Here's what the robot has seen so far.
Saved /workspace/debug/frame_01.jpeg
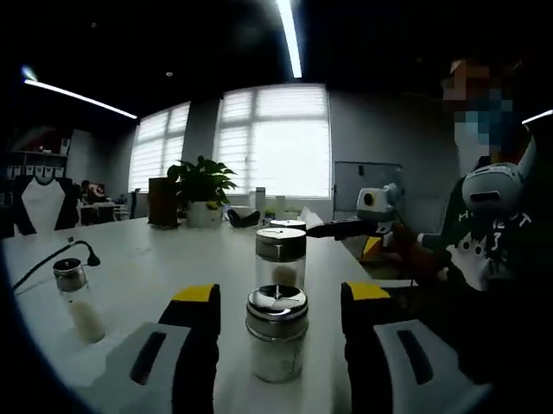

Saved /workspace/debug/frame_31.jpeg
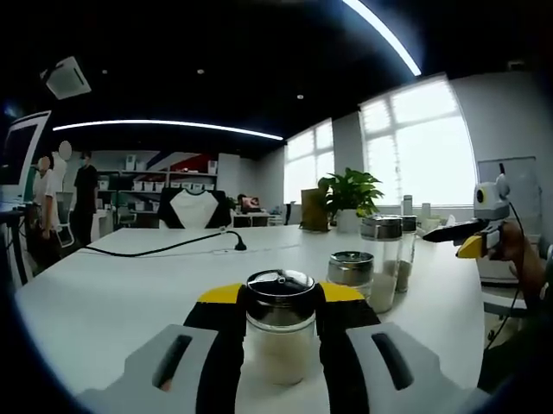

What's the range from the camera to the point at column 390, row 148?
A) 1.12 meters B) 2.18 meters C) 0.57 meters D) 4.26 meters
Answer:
B) 2.18 meters
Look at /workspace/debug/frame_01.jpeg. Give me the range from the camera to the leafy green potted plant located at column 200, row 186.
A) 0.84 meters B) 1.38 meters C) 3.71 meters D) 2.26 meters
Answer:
A) 0.84 meters
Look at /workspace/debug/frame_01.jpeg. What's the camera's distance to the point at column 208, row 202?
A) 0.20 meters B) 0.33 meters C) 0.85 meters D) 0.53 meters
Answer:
C) 0.85 meters
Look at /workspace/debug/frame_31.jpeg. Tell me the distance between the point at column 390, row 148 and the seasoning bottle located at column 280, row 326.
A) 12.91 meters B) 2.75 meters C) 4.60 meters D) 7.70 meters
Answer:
B) 2.75 meters
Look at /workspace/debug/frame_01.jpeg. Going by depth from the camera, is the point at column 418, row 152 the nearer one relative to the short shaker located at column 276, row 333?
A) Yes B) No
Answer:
B) No
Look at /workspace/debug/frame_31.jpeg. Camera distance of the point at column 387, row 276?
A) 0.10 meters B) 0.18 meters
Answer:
B) 0.18 meters
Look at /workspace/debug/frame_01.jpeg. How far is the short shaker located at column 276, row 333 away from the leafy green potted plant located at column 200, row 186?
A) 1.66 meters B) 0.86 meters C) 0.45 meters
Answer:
B) 0.86 meters
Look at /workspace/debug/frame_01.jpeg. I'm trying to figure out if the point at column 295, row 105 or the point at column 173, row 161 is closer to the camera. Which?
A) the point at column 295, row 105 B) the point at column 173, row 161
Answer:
A) the point at column 295, row 105
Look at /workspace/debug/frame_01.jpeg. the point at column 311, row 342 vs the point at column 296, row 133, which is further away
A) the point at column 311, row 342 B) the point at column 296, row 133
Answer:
B) the point at column 296, row 133
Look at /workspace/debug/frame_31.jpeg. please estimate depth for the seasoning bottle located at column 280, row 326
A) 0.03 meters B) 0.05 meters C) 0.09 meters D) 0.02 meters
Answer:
C) 0.09 meters
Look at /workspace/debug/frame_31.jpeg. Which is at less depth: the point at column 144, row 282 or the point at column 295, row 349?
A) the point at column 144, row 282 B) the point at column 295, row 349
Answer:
B) the point at column 295, row 349
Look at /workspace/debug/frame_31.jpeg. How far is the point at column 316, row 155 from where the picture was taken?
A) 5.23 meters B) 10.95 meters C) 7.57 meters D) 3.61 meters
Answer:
D) 3.61 meters
